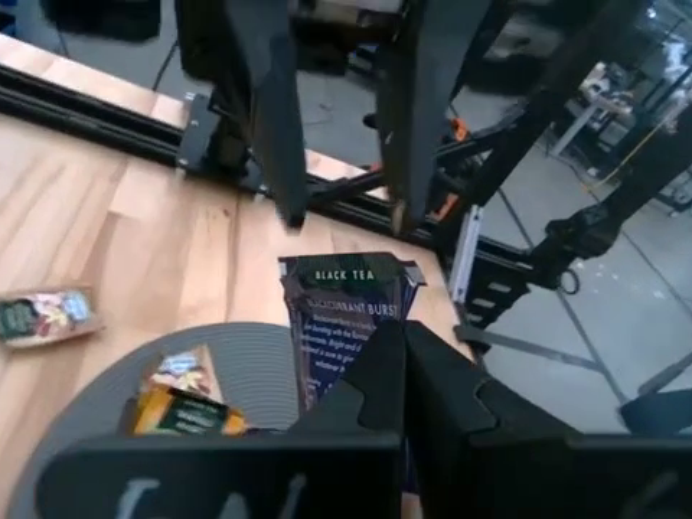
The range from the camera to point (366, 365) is 0.080 metres.
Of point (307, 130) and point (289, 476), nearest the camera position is point (289, 476).
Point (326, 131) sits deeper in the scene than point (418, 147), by 2.824 metres.
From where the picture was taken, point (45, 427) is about 0.342 metres away.
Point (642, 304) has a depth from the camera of 3.185 metres.
